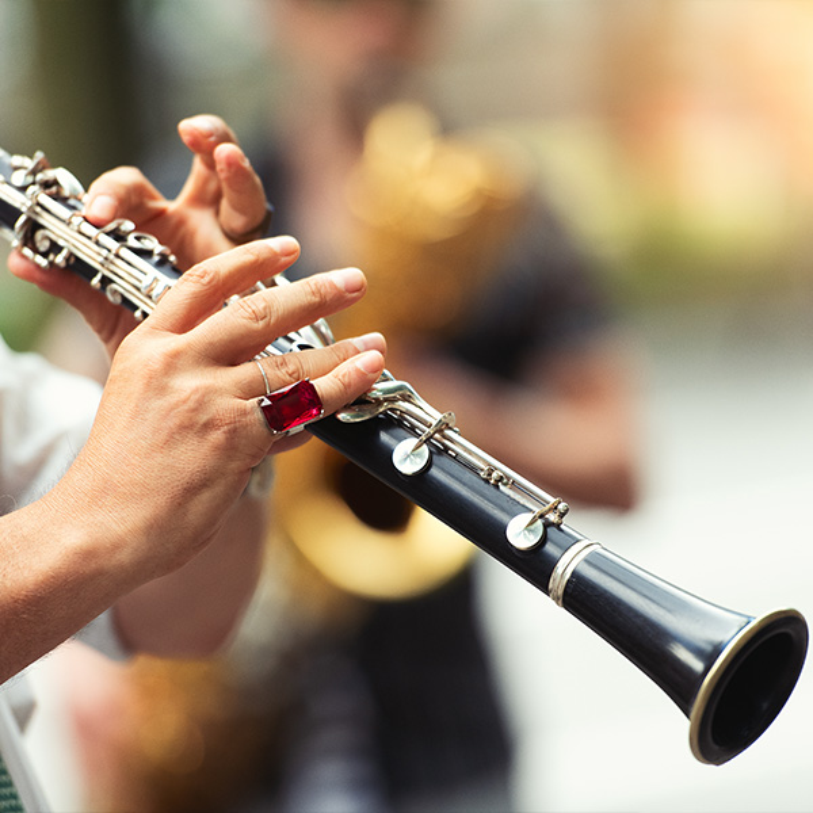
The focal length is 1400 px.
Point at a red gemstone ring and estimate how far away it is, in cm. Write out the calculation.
Location: (292, 408)
Opposite edges: (264, 418), (319, 397)
Apparent size = √((319 - 264)² + (418 - 397)²) = 59 px
Actual size ≈ 2.1 cm
Distance from the camera = focal length · actual size / apparent size = 1400 · 2.1 / 59 = 49.8 cm
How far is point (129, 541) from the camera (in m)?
0.491
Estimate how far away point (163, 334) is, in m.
0.508
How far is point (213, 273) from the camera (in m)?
0.512
